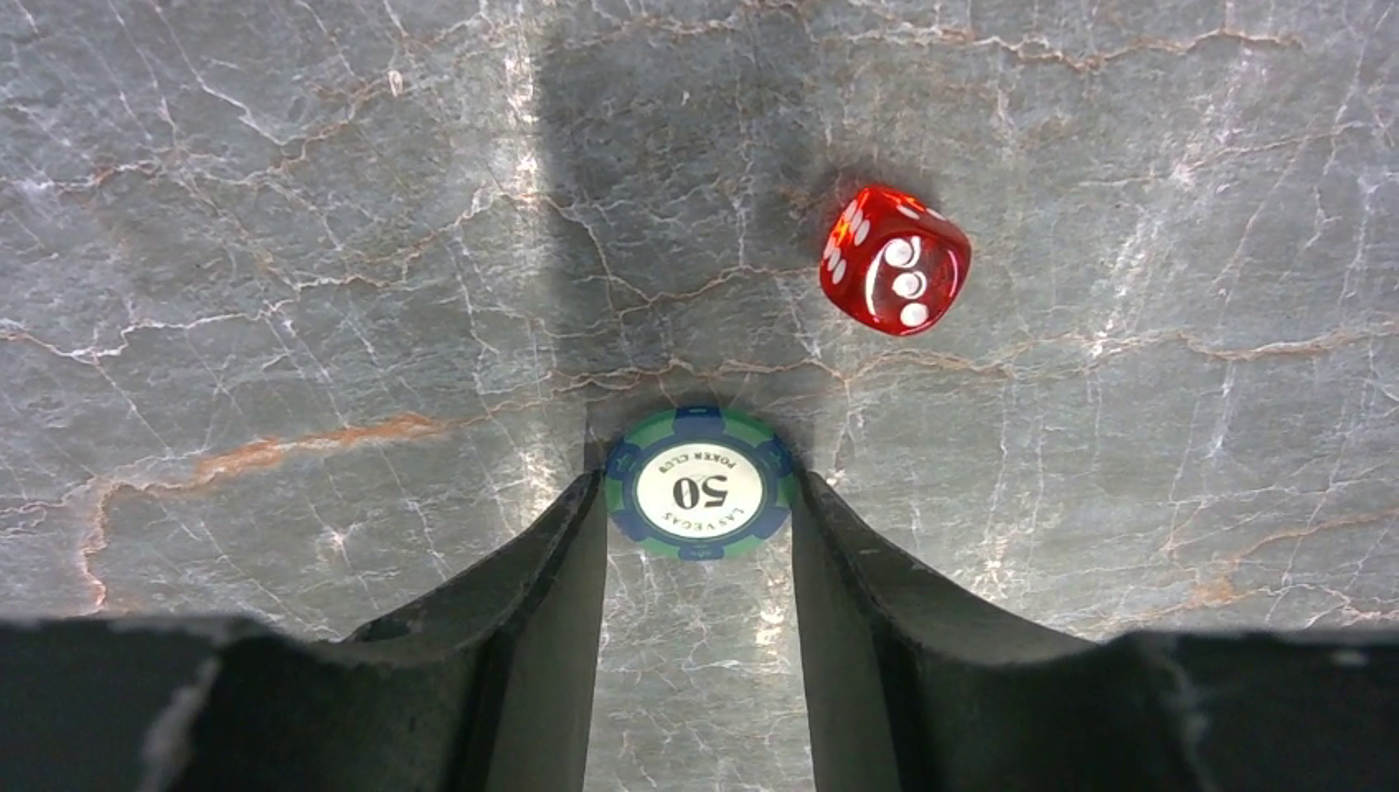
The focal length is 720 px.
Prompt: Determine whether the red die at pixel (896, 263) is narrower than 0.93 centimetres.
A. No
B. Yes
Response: A

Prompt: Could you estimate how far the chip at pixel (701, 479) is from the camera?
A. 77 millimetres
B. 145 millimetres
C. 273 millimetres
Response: B

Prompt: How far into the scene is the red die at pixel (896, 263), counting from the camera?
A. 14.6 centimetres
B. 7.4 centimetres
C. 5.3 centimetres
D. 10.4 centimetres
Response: D

